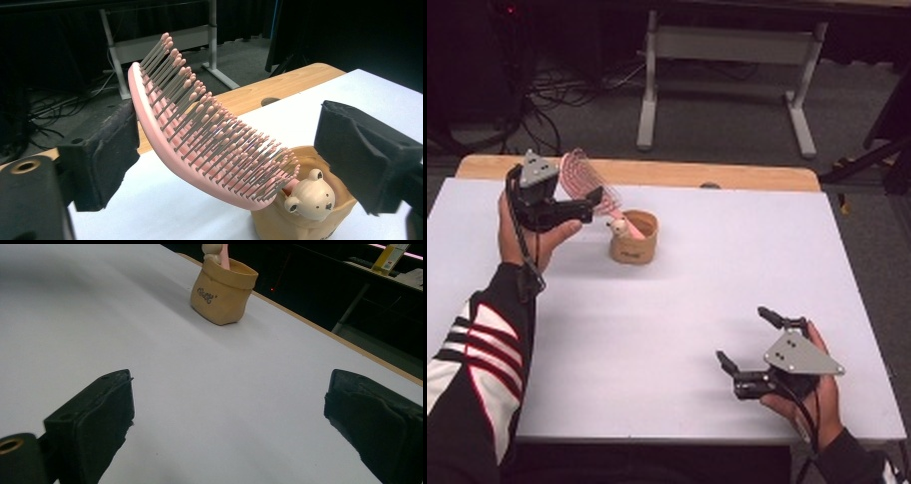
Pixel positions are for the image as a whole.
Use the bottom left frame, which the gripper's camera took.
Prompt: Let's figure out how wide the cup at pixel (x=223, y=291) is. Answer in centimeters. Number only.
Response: 7.6

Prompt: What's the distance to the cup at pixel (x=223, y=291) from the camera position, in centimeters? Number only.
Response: 28.5

